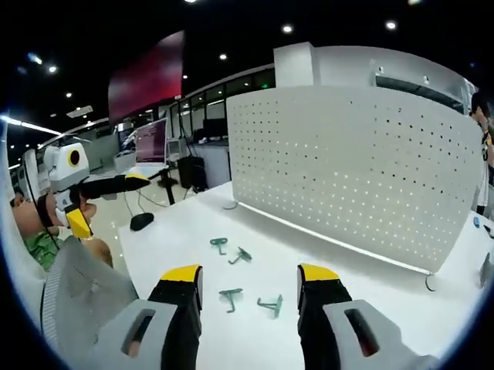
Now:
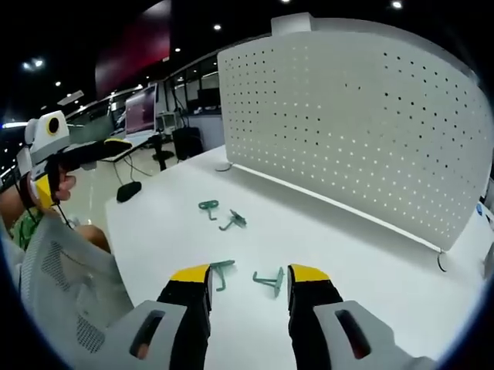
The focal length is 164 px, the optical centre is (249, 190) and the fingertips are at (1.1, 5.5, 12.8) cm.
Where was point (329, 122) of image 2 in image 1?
[326, 165]
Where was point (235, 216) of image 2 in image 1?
[241, 252]
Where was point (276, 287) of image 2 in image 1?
[276, 309]
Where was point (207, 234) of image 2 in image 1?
[217, 267]
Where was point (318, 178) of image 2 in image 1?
[314, 218]
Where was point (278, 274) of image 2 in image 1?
[278, 299]
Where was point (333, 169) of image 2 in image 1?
[328, 209]
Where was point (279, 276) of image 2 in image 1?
[278, 301]
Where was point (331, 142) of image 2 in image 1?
[326, 187]
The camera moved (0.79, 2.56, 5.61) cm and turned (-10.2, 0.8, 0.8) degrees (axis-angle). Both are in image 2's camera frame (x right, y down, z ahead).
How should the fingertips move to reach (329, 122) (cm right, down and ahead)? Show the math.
Same point in image 1: (326, 165)
Lens distortion: too large to triangulate
Depth by eye ≈ 26.4 cm
Right of the camera ≈ 15.1 cm
Down from the camera ≈ -12.8 cm
From the fingertips = (right, down, depth) - fingertips = (15.1, -12.8, 26.4) - (1.1, 5.5, 12.8) = (14.0, -18.3, 13.6) cm
Would closing now pinch that exact spot? no
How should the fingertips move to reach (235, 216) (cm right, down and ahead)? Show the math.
Same point in image 1: (241, 252)
Lens distortion: small
Without the rotation = (241, 252) rotated by (10.2, -0.8, -0.8) degrees = (240, 221)
Disparity in x = 240 - 235 = 5 px, too small to triangulate
Depth by eye ≈ 30.9 cm
Right of the camera ≈ -2.8 cm
Down from the camera ≈ 4.9 cm
From the fingertips = (right, down, depth) - fingertips = (-2.8, 4.9, 30.9) - (1.1, 5.5, 12.8) = (-3.9, -0.6, 18.1) cm
Would closing now pinch that exact spot? no
